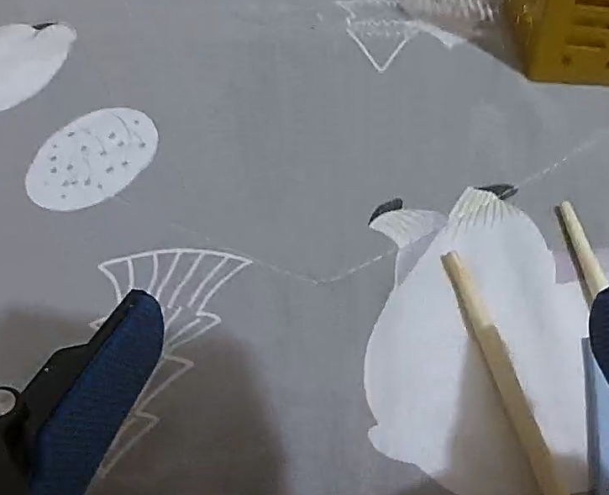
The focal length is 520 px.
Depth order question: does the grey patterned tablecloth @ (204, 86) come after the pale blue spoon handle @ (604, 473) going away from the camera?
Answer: Yes.
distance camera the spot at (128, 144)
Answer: 20.7 cm.
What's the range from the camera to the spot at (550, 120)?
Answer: 19.3 cm.
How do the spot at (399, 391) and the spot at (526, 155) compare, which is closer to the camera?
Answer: The spot at (399, 391).
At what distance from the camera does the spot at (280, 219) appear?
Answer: 17.9 cm.
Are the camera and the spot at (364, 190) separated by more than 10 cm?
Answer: Yes.
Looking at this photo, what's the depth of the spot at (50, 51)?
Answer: 25.6 cm.
